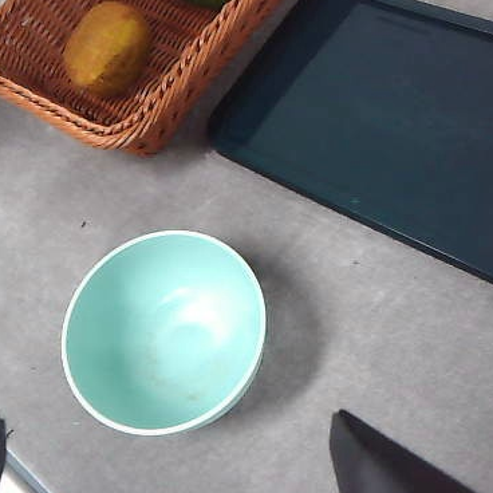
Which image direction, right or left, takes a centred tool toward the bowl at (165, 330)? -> left
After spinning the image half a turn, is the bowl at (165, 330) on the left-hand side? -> no
